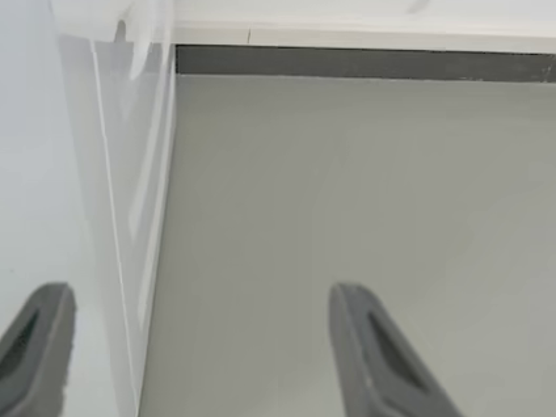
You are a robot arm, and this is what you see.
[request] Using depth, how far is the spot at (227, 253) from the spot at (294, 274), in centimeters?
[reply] around 7.1 cm
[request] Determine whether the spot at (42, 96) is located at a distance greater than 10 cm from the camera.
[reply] yes
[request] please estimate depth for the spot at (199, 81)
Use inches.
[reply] around 35.0 in
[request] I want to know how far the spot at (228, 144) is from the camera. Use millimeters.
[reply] around 793 mm
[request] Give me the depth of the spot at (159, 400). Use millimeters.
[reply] around 527 mm
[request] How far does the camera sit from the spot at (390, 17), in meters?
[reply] around 0.855 m
